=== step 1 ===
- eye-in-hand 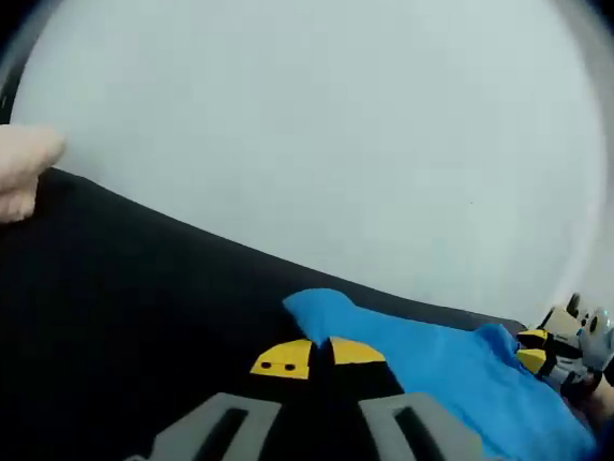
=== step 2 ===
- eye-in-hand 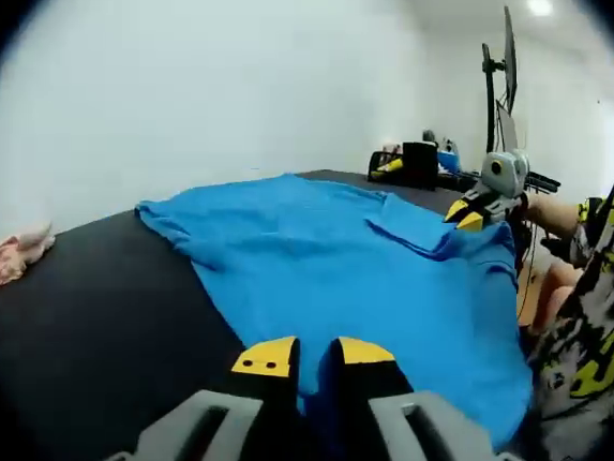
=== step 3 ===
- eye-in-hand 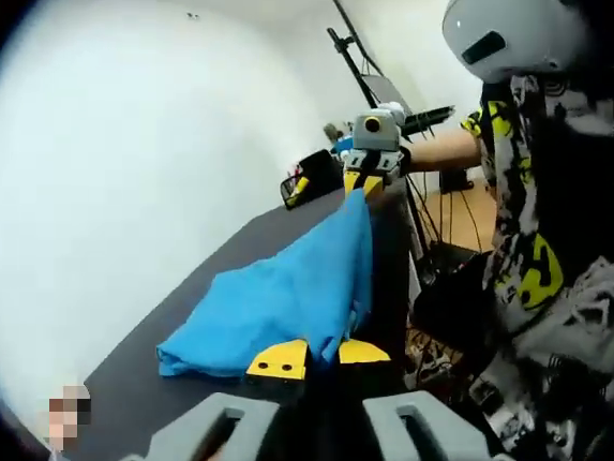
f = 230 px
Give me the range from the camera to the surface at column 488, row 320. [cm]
It's 24.3 centimeters away.
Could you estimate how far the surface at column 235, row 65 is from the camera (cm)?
Roughly 117.2 centimeters from the viewpoint.
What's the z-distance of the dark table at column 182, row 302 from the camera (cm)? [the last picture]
Somewhere near 46.4 centimeters.
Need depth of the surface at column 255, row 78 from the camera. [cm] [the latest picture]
Roughly 135.2 centimeters.
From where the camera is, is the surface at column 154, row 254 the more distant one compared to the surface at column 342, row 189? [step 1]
No.
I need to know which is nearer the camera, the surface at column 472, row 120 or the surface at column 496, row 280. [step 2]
Pretty sure it's the surface at column 496, row 280.
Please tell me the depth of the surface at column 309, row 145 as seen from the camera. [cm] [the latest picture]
Approximately 180.7 centimeters.
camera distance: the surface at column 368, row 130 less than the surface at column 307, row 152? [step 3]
Yes.
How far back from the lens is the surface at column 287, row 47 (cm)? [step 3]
Looks like 199.4 centimeters.
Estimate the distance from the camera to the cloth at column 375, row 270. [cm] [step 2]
Its depth is about 17.1 centimeters.
